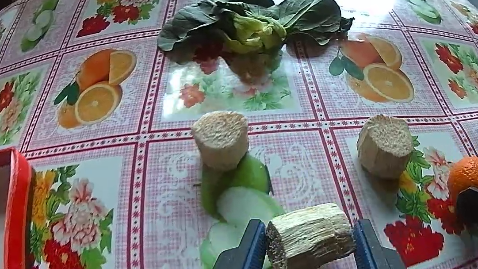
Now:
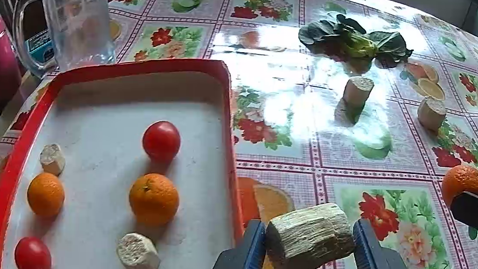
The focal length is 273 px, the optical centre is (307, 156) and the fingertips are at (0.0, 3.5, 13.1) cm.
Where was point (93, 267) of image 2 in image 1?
out of view
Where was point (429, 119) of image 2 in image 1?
[378, 163]
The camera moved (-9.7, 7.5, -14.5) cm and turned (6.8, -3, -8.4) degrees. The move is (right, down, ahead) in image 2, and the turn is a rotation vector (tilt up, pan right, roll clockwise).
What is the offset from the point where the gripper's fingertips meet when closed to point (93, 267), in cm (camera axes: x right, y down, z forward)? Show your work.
Match in image 1: out of view, so can't triangulate
Estimated depth ≈ 12.9 cm
Right of the camera ≈ -14.4 cm
Down from the camera ≈ 7.4 cm
From the fingertips = (right, down, depth) - fingertips = (-14.4, 7.4, 12.9) - (0.0, 3.5, 13.1) = (-14.4, 3.9, -0.2) cm
If I closed now, would that point be between the fingertips? no
